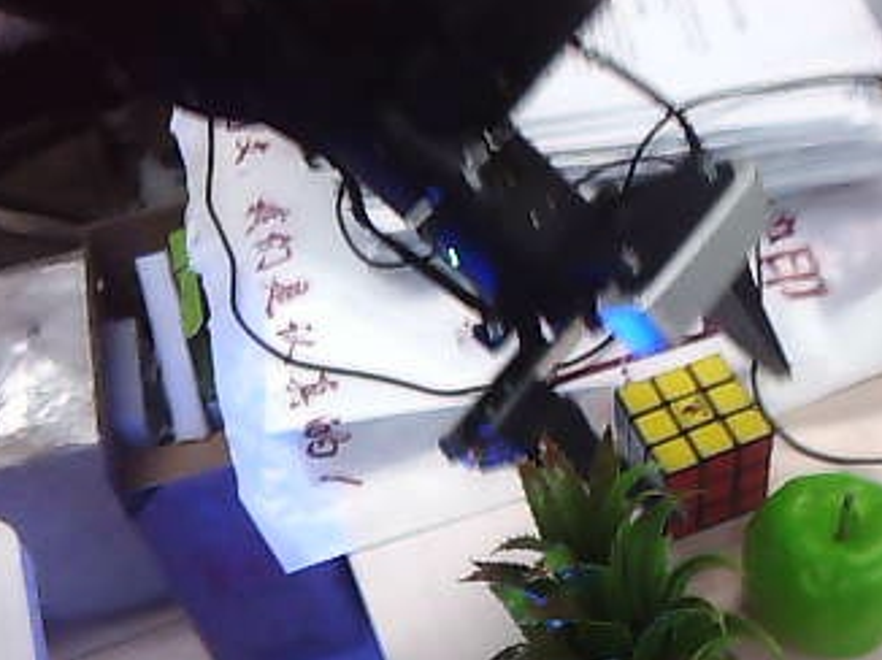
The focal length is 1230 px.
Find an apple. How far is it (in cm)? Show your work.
Position in the image: (834, 542)
Edges: (834, 474), (834, 655)
Apparent size = 655 − 474 = 181 px
True size ≈ 7.8 cm
Distance from the camera = focal length × true size ÷ apparent size = 1230 × 7.8 ÷ 181 = 53.0 cm
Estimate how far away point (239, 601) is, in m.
1.27
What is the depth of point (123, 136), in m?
1.79
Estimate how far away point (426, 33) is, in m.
0.43
